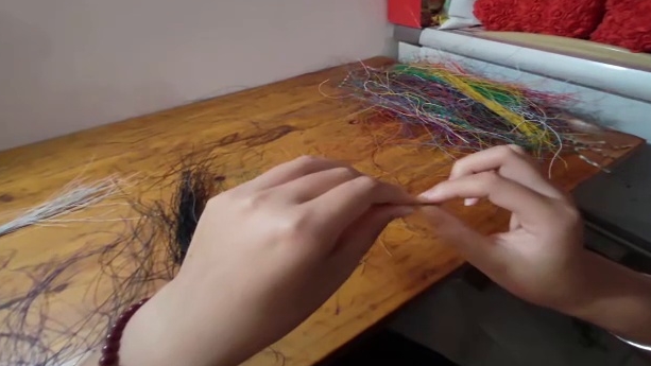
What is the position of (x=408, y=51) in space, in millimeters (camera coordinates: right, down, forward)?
(242, -507, 889)

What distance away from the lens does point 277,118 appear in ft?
2.260

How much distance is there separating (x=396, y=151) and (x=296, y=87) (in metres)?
0.379

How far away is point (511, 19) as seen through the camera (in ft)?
1.988

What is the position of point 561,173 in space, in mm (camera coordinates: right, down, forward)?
(349, -18, 484)

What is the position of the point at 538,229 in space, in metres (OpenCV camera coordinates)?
(0.108, 0.031, 0.175)

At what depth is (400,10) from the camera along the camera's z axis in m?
0.799

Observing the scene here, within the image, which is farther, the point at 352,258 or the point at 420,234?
the point at 420,234

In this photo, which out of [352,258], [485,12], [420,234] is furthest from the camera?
[485,12]

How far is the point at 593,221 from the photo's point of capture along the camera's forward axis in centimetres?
76.7

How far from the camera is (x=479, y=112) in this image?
52.5 cm

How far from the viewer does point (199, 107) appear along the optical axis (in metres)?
0.764

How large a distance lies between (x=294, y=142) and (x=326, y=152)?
2.96 inches

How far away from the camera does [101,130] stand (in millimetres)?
746

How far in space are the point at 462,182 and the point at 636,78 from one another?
23.07 inches

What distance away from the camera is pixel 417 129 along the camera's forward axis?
60.0 cm

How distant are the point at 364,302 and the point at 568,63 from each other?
63.2cm

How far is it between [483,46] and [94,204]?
0.833m

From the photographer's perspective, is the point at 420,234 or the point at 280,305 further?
the point at 420,234

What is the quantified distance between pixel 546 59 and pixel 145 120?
33.77 inches

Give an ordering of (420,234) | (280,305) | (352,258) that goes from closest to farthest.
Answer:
1. (280,305)
2. (352,258)
3. (420,234)

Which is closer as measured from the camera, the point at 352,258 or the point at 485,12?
the point at 352,258

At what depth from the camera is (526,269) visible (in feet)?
0.620
